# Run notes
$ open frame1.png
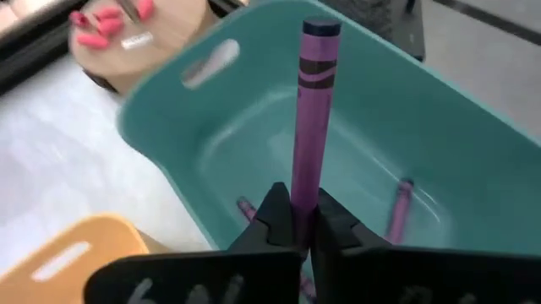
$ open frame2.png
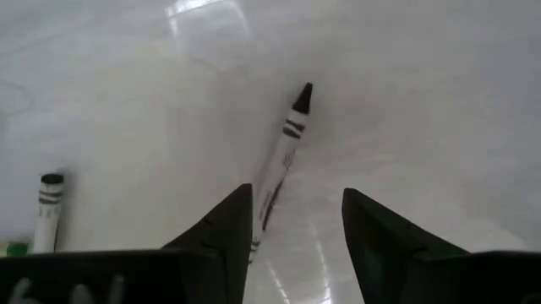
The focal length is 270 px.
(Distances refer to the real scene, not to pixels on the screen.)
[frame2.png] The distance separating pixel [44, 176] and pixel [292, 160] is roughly 12 centimeters.
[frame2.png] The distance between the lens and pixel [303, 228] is 14 centimeters.
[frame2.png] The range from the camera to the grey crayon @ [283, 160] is 13 centimeters.
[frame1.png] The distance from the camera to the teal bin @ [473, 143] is 14 centimeters.
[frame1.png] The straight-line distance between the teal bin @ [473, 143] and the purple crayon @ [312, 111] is 12 centimeters.
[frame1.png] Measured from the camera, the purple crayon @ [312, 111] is 7 centimeters away.
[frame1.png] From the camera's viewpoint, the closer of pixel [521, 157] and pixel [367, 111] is pixel [521, 157].
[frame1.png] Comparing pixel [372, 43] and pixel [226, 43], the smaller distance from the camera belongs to pixel [372, 43].
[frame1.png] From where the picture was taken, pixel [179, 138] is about 20 centimeters away.
